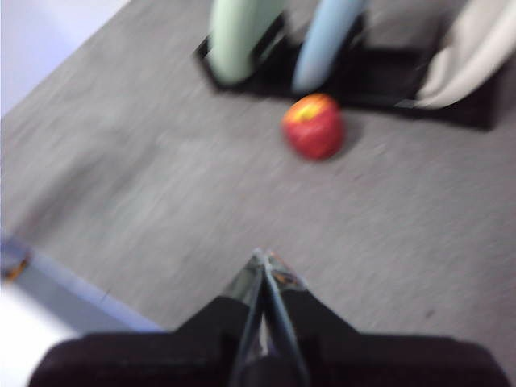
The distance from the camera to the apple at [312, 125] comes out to 405mm.
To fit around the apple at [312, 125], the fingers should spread 74mm.
